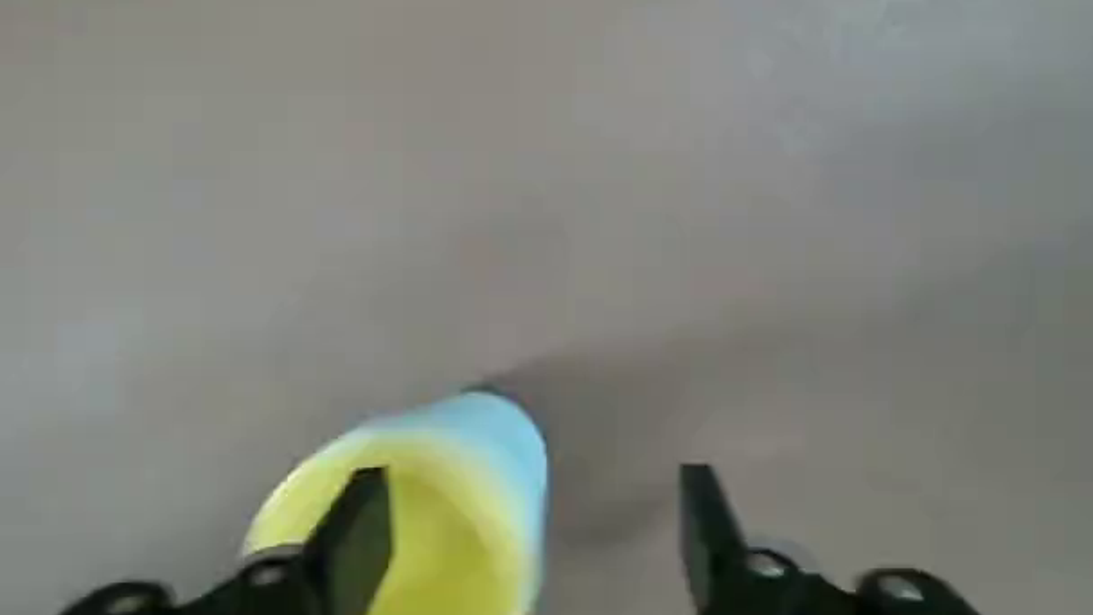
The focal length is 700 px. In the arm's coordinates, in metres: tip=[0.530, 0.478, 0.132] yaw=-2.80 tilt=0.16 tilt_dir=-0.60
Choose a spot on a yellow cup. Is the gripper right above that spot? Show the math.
Yellow cup: at (410, 560)
Spot straight below the gripper: (587, 381)
Error right in the picture ≈ -0.034 m
Error up in the picture ≈ -0.025 m
Picture right, in the arm's axes = (cos(yaw), sin(yaw)) = (cos(-2.80), sin(-2.80)) = (-0.942, -0.335)
Picture up, in the arm's axes = (-sin(yaw), cos(yaw)) = (0.335, -0.942)
Move = error right × picture right + error up × picture up = -0.034 × (-0.942, -0.335) + (-0.025) × (0.335, -0.942) = (0.024, 0.035) m
New position = tip + move = (0.530, 0.478) + (0.024, 0.035) = (0.554, 0.513) m
Distance to move = √(0.024² + 0.035²) = 0.042 m
Lined up (within 0.02 m)? 0.042 ≥ 0.02, so no
